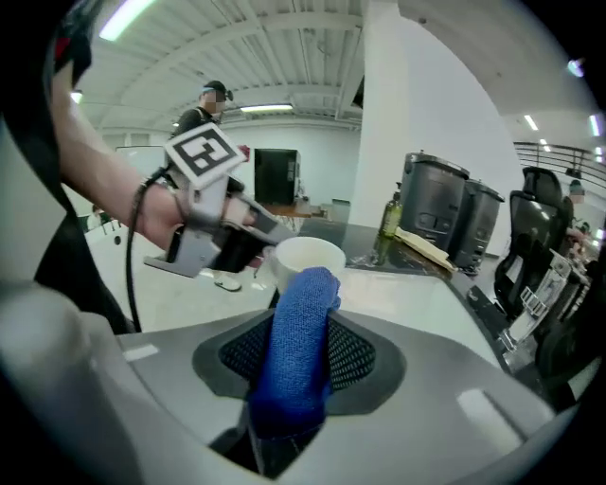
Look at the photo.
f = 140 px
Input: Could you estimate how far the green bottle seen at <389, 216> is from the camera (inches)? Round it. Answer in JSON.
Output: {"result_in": 16}
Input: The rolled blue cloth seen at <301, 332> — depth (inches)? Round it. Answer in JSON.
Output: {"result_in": 3}
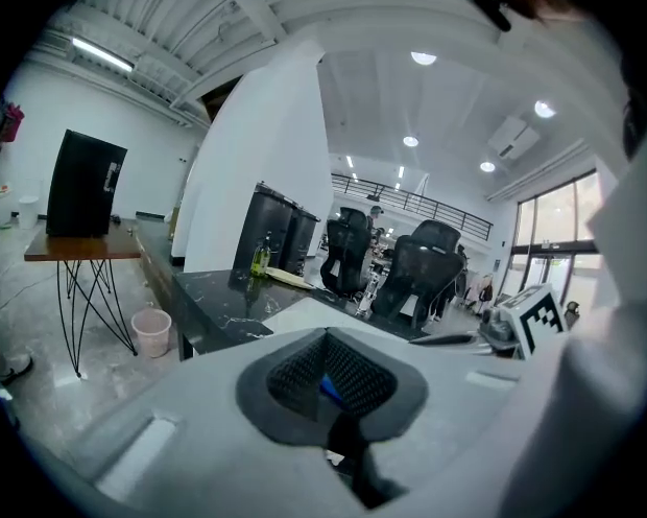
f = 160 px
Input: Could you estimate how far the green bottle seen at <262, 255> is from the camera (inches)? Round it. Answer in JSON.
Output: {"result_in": 23}
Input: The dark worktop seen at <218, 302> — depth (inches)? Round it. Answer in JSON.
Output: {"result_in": 14}
